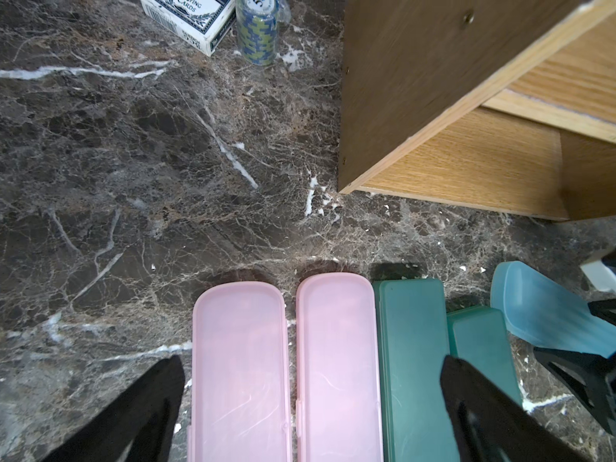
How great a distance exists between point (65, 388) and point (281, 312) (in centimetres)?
16.4

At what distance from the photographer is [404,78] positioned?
0.535 ft

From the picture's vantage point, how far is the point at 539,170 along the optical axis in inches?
12.59

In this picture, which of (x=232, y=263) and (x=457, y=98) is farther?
(x=232, y=263)

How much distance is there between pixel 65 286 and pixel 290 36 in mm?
304

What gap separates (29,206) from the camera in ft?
0.69

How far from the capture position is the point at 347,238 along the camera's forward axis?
26.9cm

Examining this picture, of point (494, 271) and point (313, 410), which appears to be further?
point (494, 271)

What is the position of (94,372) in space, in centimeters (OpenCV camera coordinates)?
(-16.2, 10.0, 20.5)

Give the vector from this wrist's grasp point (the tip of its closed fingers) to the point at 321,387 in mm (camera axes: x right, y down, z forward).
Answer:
(8, 77, 129)

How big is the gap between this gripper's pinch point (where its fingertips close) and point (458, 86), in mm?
132

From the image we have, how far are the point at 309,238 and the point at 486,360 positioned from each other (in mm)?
210

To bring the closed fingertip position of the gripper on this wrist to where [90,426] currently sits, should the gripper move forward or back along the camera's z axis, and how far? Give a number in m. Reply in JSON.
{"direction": "back", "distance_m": 0.033}

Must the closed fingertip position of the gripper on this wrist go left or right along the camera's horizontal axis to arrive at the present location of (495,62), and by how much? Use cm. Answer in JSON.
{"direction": "right", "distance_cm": 7.1}

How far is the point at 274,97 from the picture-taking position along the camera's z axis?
0.27 metres

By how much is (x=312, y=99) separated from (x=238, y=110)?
0.08m

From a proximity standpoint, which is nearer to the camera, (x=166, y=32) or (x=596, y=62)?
(x=596, y=62)

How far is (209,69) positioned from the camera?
0.845 ft

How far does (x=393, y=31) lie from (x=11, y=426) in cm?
37.7

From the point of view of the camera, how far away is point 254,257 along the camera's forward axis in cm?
24.5

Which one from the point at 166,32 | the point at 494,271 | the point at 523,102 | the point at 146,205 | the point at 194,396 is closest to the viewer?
the point at 523,102

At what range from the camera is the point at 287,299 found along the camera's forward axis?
247mm

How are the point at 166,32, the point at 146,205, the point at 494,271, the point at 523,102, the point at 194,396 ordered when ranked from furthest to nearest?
the point at 494,271 > the point at 166,32 > the point at 146,205 > the point at 194,396 > the point at 523,102

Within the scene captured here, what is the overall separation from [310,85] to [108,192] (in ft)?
0.71

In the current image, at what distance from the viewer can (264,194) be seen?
0.835 feet

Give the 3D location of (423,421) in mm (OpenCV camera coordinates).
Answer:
(104, 160, 233)

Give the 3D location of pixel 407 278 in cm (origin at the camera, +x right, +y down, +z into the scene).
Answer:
(10.9, 4.8, 27.9)
